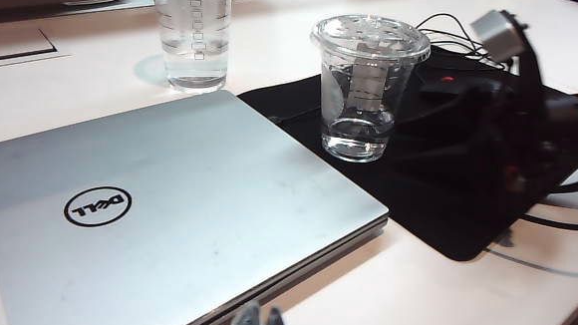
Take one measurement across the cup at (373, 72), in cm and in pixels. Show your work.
True size ≈ 12.0 cm
Endpoints: (367, 15), (382, 154)
Size in the image = √((382 - 367)² + (154 - 15)²) = 140 px
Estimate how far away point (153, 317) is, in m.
0.23
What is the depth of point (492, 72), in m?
0.61
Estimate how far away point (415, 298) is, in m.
0.28
